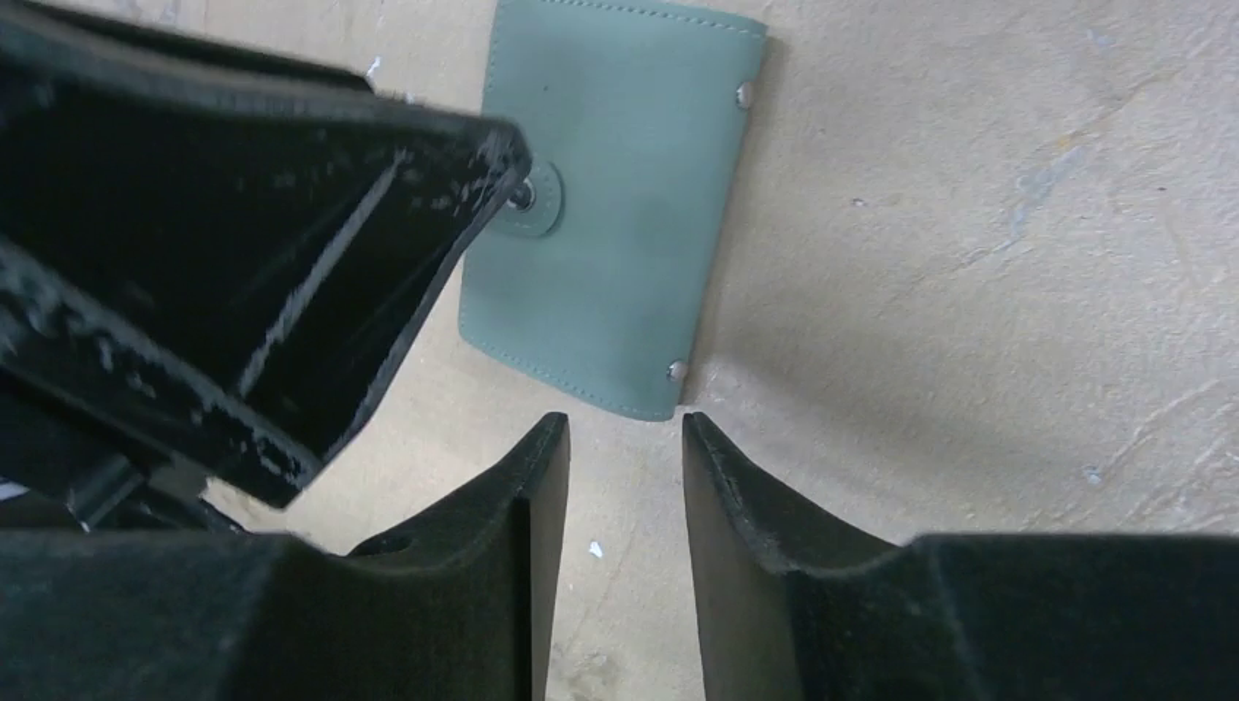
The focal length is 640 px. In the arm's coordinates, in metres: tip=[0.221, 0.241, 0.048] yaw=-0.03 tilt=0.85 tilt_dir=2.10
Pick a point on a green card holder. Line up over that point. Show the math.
Green card holder: pixel (621, 79)
Spot straight below the gripper: (697, 389)
Offset right in the image: about -0.013 m
Offset up in the image: about 0.082 m
Image right, in the arm's axes = (cos(yaw), sin(yaw)) = (cos(-0.03), sin(-0.03)) = (1.000, -0.030)
Image up, in the arm's axes = (-sin(yaw), cos(yaw)) = (0.030, 1.000)
Move = offset right * image right + offset up * image up = -0.013 * (1.000, -0.030) + 0.082 * (0.030, 1.000) = (-0.011, 0.082) m
Target = tip + move = (0.221, 0.241) + (-0.011, 0.082) = (0.210, 0.323) m
Distance to move = sqrt((-0.011)^2 + 0.082^2) = 0.083 m
Lined up already (within 0.02 m)? 0.083 >= 0.02, so no
